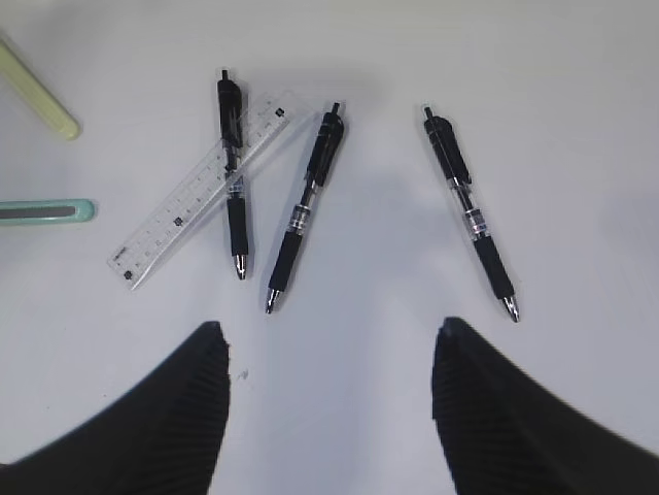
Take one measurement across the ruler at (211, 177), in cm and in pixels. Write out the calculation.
True span ≈ 17.0 cm
Edge pixels: (118, 272), (292, 96)
Span in the image = √((292 - 118)² + (272 - 96)²) = 247 px
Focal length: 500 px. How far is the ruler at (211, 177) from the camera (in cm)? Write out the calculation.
Distance from the camera = focal length · true span / span in the image = 500 · 17.0 / 247 = 34.4 cm
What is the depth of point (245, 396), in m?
0.324
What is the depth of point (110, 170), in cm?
35.9
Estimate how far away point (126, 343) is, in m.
0.338
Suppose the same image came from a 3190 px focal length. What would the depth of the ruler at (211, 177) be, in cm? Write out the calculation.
Distance from the camera = focal length · true span / span in the image = 3190 · 17.0 / 247 = 219.6 cm
